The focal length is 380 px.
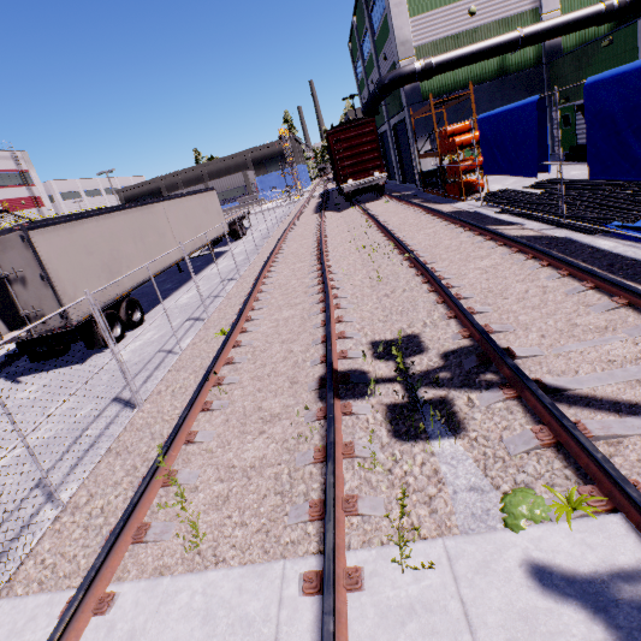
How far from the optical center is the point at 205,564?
3.38m

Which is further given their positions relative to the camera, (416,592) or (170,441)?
(170,441)

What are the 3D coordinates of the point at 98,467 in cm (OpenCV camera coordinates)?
(-305, 199, 522)

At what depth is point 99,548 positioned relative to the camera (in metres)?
3.78

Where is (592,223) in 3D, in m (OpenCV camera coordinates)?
(6.20, -2.26, 9.07)

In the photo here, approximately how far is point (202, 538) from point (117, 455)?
246 centimetres

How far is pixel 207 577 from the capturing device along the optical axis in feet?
10.6

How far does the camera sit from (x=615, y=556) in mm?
2696

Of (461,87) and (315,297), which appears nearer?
(315,297)

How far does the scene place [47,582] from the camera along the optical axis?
11.8 ft

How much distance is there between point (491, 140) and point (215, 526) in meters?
13.2

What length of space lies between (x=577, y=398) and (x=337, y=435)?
8.26ft

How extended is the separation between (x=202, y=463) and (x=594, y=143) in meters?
9.25

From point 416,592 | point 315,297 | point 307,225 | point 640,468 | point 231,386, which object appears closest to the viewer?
point 416,592

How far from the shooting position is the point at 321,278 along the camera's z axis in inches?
421

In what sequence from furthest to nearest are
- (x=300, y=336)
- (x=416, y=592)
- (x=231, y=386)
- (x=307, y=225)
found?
(x=307, y=225), (x=300, y=336), (x=231, y=386), (x=416, y=592)

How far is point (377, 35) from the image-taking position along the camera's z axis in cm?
2712

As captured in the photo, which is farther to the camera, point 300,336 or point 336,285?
point 336,285

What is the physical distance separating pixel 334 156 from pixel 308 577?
2472 centimetres

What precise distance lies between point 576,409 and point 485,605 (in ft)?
7.48

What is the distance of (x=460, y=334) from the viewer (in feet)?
19.0

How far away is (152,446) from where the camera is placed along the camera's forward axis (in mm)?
5140

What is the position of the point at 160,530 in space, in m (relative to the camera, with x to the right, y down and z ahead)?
(-1.57, 2.04, 3.80)
